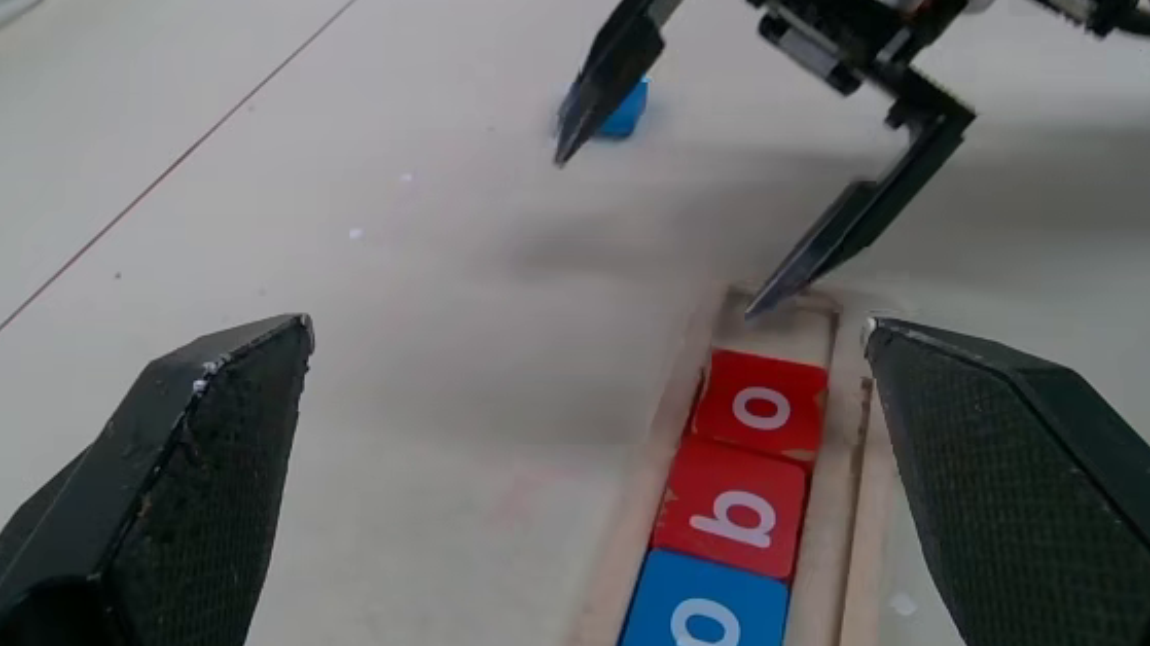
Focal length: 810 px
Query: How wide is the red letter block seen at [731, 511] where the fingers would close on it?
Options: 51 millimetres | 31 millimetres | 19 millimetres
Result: 31 millimetres
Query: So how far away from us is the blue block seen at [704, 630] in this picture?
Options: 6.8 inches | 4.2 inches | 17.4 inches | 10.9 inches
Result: 6.8 inches
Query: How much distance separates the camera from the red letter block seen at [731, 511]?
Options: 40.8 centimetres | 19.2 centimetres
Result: 19.2 centimetres
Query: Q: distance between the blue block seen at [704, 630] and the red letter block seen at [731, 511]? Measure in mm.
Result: 31 millimetres
